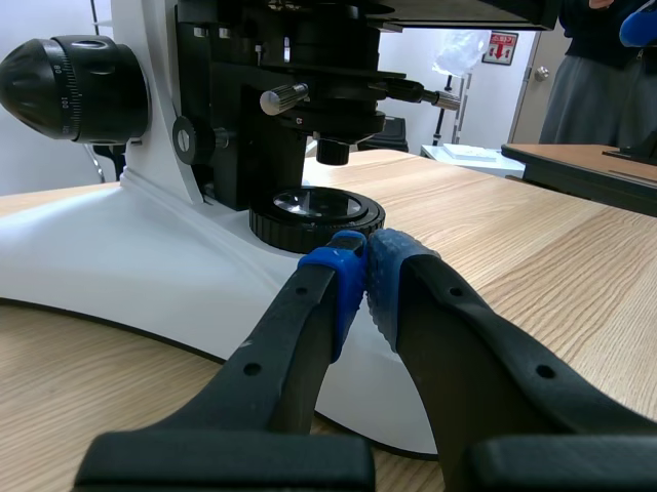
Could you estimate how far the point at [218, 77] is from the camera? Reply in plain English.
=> About 0.182 meters.
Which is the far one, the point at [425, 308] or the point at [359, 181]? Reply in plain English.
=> The point at [359, 181], it's more distant.
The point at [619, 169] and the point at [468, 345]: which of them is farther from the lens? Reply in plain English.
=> The point at [619, 169] is further away.
